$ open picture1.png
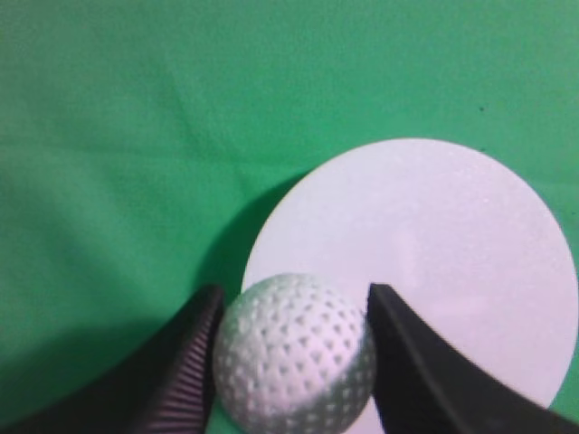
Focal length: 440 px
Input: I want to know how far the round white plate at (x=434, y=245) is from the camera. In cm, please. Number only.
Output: 16.5
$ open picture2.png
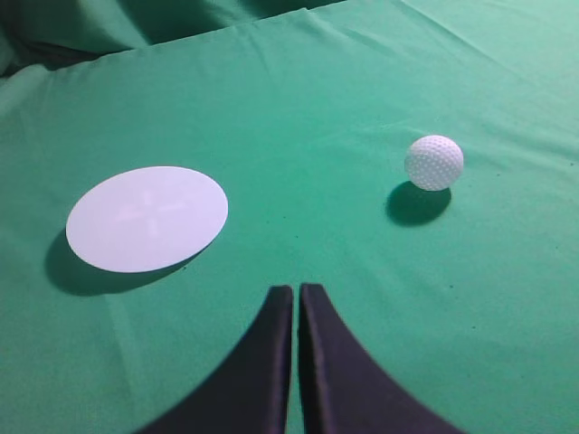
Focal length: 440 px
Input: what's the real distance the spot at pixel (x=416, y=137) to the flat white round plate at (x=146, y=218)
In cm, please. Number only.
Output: 23.5
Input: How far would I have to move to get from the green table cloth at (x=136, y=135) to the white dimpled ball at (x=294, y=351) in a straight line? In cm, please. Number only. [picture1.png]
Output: 12.6
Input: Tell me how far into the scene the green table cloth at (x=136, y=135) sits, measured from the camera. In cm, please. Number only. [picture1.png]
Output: 18.6
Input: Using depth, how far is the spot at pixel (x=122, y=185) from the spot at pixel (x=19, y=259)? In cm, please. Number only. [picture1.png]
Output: 5.2
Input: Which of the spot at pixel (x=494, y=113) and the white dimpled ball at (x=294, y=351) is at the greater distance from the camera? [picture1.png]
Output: spot at pixel (x=494, y=113)
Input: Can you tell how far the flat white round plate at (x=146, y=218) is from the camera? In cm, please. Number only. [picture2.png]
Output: 34.6
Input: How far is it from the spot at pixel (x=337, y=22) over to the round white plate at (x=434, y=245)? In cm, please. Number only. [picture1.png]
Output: 9.7
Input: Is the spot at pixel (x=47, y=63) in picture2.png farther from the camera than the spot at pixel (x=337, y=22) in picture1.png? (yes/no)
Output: Yes.
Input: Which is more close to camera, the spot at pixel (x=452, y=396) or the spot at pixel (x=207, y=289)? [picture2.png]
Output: spot at pixel (x=452, y=396)
